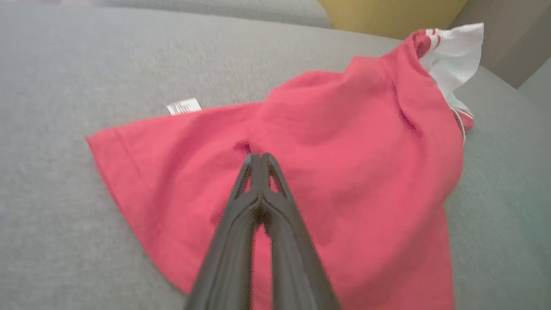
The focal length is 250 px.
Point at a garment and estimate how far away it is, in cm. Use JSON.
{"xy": [340, 148], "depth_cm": 17.0}
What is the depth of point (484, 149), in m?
0.274
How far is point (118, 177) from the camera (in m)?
0.139
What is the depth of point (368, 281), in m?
0.130
